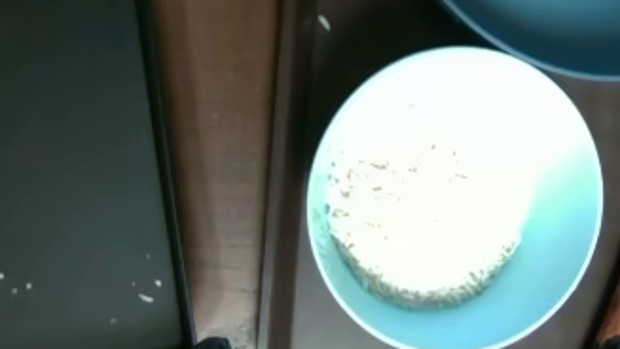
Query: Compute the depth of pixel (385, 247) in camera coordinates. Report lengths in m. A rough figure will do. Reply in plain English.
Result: Depth: 0.26 m.
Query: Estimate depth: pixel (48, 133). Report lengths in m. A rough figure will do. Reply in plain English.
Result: 0.26 m, roughly.
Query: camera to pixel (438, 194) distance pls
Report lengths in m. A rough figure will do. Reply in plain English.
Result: Depth: 0.26 m.
